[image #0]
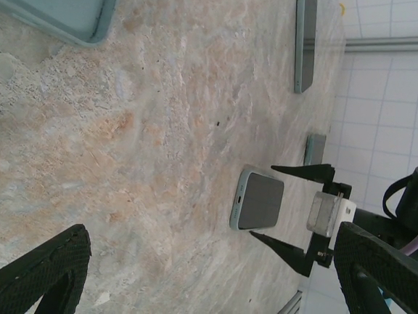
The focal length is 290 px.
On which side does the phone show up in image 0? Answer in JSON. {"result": "right"}
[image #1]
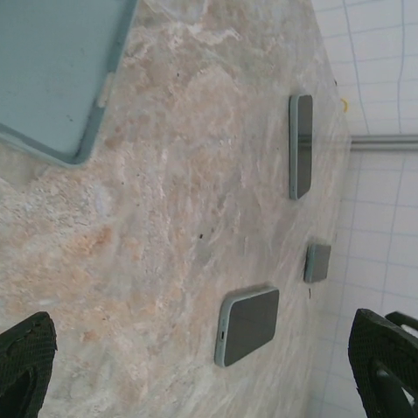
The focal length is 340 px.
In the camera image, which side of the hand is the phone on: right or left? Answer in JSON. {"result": "right"}
